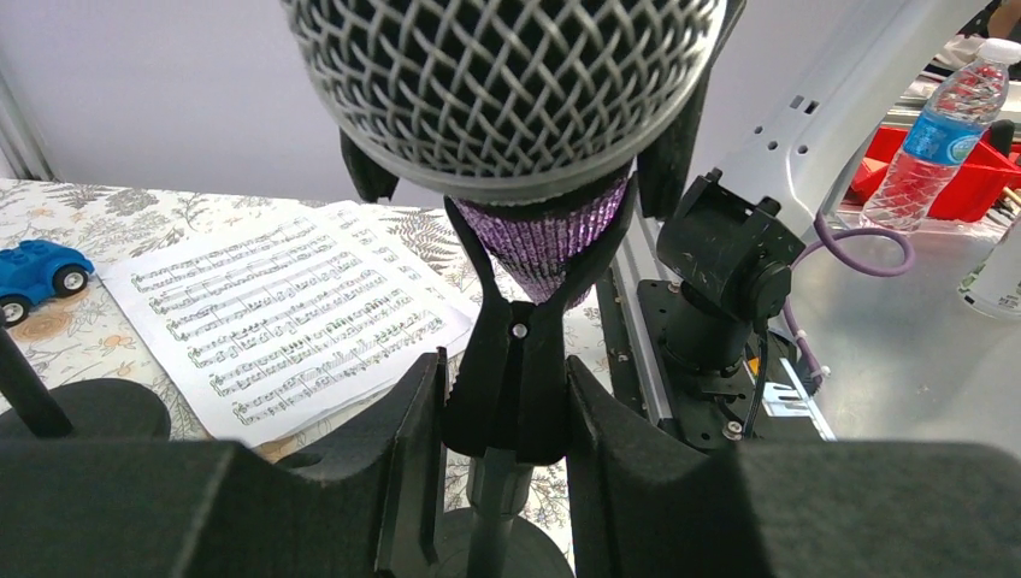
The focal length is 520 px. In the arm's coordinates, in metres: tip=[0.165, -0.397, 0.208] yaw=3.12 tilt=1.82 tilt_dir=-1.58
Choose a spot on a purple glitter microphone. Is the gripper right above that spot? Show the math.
Purple glitter microphone: pixel (501, 99)
Going straight down, the gripper lands: below the picture
Gap right in the picture: about -0.003 m
Gap up in the picture: about -0.046 m, ignoring height (the point only appears above the landing spot because of the viewpoint)
Picture right, in the arm's axes = (cos(yaw), sin(yaw)) = (cos(3.12), sin(3.12)) = (-1.000, 0.022)
Picture up, in the arm's axes = (-sin(yaw), cos(yaw)) = (-0.022, -1.000)
Move = gap right * picture right + gap up * picture up = -0.003 * (-1.000, 0.022) + (-0.046) * (-0.022, -1.000) = (0.004, 0.046) m
New position = tip + move = (0.165, -0.397) + (0.004, 0.046) = (0.169, -0.351) m
Distance to move = sqrt(0.004^2 + 0.046^2) = 0.046 m
Lined up (within 0.02 m)? 0.046 >= 0.02, so no
